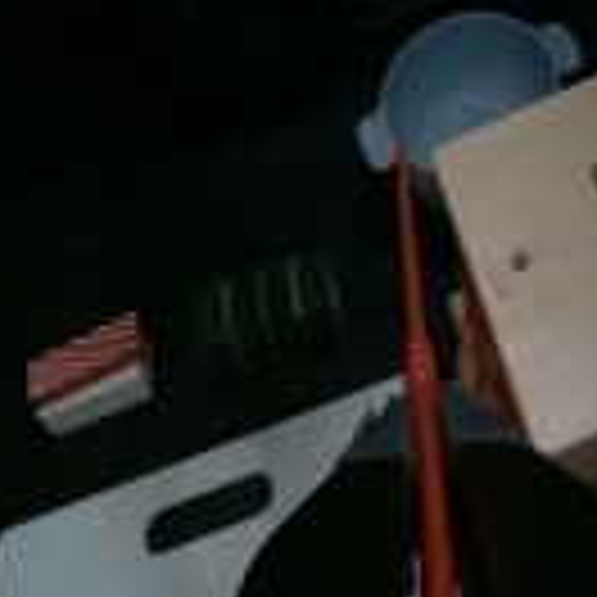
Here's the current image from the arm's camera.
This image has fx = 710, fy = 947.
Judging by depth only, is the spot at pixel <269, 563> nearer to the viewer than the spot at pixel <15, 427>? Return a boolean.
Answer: true
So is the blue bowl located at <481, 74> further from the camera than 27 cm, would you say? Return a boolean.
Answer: true
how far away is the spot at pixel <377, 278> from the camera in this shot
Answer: The depth of the spot at pixel <377, 278> is 49.6 cm.
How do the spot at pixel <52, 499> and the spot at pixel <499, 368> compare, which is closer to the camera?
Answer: The spot at pixel <52, 499> and the spot at pixel <499, 368> differ in depth, and the closer of them is the spot at pixel <499, 368>.
